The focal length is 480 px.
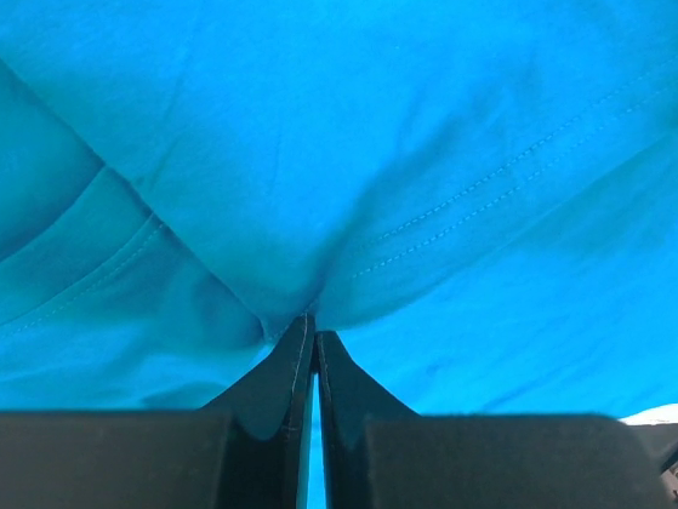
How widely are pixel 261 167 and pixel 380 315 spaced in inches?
2.94

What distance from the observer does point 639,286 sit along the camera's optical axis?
8.34 inches

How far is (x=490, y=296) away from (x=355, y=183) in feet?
0.27

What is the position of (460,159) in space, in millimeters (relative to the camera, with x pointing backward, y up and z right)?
(-146, 29, 36)

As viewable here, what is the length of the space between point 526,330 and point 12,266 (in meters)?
0.19

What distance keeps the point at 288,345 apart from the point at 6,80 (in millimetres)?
85

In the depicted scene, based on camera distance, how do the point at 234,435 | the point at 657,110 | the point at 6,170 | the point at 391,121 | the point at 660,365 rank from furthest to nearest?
the point at 660,365, the point at 657,110, the point at 391,121, the point at 6,170, the point at 234,435

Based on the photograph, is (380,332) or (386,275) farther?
(380,332)

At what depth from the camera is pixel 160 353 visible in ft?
0.49

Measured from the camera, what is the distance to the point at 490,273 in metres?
0.18

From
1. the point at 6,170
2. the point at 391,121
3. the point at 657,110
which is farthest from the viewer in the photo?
the point at 657,110

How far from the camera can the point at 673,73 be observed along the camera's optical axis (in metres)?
0.15

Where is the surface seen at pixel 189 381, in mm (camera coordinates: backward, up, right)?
(-162, -44, -52)

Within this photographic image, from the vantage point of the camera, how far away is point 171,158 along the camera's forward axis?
4.59 inches

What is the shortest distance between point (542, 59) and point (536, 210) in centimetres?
4.8

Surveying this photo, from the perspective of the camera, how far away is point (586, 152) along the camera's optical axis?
154 millimetres

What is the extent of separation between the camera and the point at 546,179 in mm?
156

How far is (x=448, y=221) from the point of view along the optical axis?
0.506 ft

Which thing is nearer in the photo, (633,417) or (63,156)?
(63,156)

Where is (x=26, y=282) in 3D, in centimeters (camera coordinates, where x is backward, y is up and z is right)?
(-12.5, -0.8, -8.5)

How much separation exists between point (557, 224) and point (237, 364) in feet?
0.41

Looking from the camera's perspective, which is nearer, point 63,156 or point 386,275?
point 63,156

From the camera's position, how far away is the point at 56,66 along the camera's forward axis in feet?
0.32
